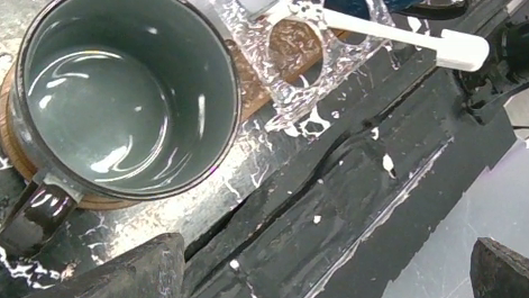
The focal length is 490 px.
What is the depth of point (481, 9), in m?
0.528
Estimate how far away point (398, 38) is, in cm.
28.2
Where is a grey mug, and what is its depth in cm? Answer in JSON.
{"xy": [125, 91], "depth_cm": 26.8}
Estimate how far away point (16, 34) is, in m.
0.269
